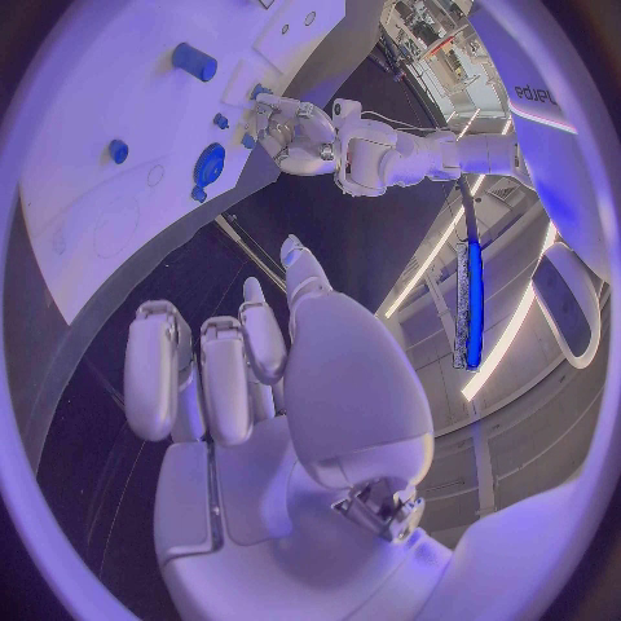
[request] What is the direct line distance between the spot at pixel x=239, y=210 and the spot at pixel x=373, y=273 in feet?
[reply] 3.5 feet.
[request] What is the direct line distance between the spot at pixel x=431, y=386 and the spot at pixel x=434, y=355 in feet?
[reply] 1.3 feet.
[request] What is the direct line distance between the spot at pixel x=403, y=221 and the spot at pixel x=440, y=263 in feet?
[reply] 6.4 feet.
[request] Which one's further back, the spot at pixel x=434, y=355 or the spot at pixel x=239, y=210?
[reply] The spot at pixel x=434, y=355.
